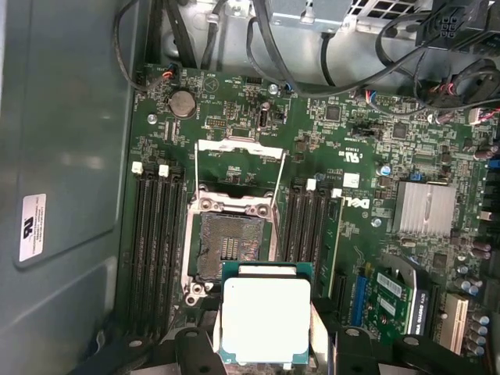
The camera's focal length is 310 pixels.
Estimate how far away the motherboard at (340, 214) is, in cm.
26.7
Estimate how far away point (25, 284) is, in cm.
14.6
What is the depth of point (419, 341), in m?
0.10
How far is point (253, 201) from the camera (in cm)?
24.9
